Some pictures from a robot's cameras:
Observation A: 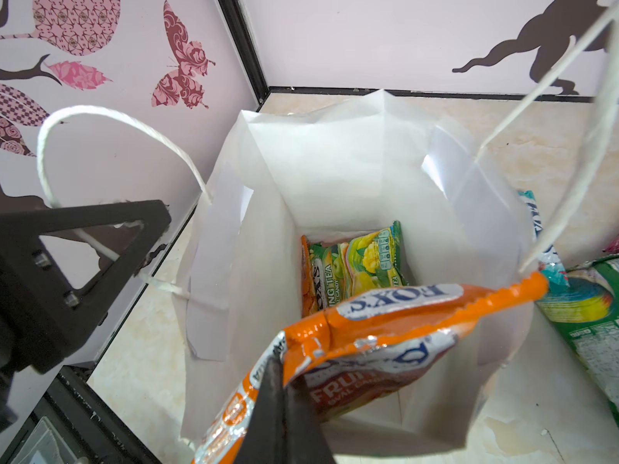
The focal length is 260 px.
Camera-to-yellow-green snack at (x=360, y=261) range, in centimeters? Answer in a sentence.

The yellow-green snack at (x=360, y=261) is at a depth of 30.8 cm.

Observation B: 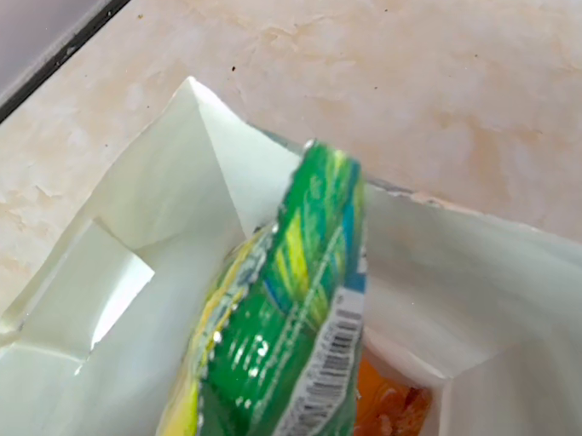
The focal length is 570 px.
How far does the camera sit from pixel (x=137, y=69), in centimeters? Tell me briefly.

The distance between the lens and pixel (x=137, y=69) is 47.5 cm.

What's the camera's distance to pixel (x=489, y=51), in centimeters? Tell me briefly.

The distance from the camera to pixel (x=489, y=51) is 46.2 cm.

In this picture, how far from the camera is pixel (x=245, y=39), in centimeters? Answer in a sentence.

From the viewpoint of this photo, pixel (x=245, y=39) is 47.8 cm away.

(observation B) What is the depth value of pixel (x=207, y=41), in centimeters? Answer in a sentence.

Relative to the camera, pixel (x=207, y=41) sits at a depth of 48.0 cm.

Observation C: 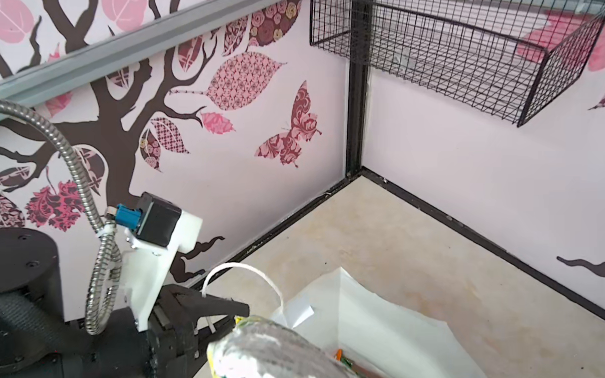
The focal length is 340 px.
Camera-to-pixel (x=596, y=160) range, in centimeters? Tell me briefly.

Measured from the camera, pixel (x=596, y=160) is 56.6 cm away.

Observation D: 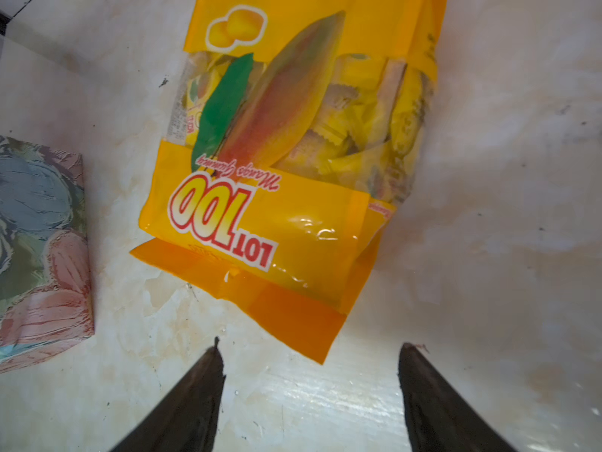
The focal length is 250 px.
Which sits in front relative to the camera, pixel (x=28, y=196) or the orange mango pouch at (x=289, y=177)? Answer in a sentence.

From the camera's viewpoint, the closer of pixel (x=28, y=196) and the orange mango pouch at (x=289, y=177) is the orange mango pouch at (x=289, y=177).

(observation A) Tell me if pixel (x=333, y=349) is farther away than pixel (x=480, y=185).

Nope.

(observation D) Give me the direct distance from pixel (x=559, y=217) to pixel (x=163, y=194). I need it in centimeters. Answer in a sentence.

Measured in 3D, the distance from pixel (x=559, y=217) to pixel (x=163, y=194) is 20.2 cm.

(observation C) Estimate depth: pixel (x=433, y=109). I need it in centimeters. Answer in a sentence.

Relative to the camera, pixel (x=433, y=109) sits at a depth of 72.3 cm.

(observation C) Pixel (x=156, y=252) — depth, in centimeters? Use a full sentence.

The distance from the camera to pixel (x=156, y=252) comes out to 24.0 cm.

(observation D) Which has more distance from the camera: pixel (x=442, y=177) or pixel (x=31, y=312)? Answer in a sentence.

Comparing how far pixel (x=31, y=312) and pixel (x=442, y=177) are from the camera, the farther is pixel (x=31, y=312).

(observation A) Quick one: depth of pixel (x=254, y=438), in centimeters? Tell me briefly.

The camera sees pixel (x=254, y=438) at a depth of 6.1 cm.

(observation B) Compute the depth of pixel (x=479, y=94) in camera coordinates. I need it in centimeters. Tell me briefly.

The depth of pixel (x=479, y=94) is 45.0 cm.

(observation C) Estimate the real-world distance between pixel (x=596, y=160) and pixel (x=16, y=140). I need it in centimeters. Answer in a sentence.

The actual distance between pixel (x=596, y=160) and pixel (x=16, y=140) is close to 82.8 cm.

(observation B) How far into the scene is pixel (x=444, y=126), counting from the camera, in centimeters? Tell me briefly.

The distance from the camera to pixel (x=444, y=126) is 44.2 cm.

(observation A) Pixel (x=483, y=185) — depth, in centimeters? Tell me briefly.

The z-distance from the camera to pixel (x=483, y=185) is 15.5 cm.

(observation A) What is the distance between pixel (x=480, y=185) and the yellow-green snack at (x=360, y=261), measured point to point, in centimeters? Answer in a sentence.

The distance separating pixel (x=480, y=185) and the yellow-green snack at (x=360, y=261) is roughly 16.6 cm.

